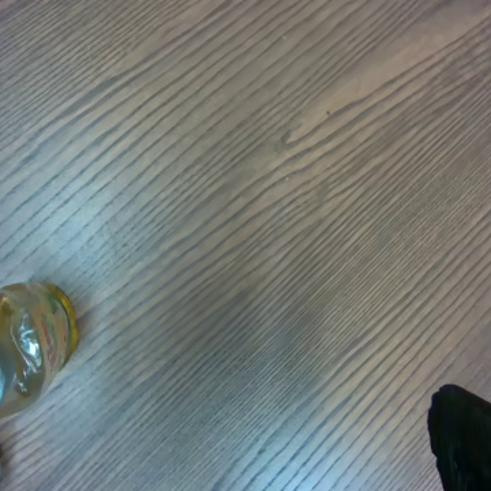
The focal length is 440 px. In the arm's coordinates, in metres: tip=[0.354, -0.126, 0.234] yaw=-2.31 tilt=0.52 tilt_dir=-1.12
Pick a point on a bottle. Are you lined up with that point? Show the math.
Bottle: at (6, 319)
Spot straight below the gripper: (152, 306)
Offset right in the image ≈ -0.076 m
Offset up in the image ≈ 0.004 m
Image right, in the arm's axes = (cos(yaw), sin(yaw)) = (cos(-2.31), sin(-2.31)) = (-0.674, -0.739)
Image up, in the arm's axes = (-sin(yaw), cos(yaw)) = (0.739, -0.674)
Move = offset right * image right + offset up * image up = -0.076 * (-0.674, -0.739) + 0.004 * (0.739, -0.674) = (0.054, 0.053) m
New position = tip + move = (0.354, -0.126) + (0.054, 0.053) = (0.408, -0.073) m
Length of the move = sqrt(0.054^2 + 0.053^2) = 0.076 m
Lined up (within 0.02 m)? 0.076 >= 0.02, so no
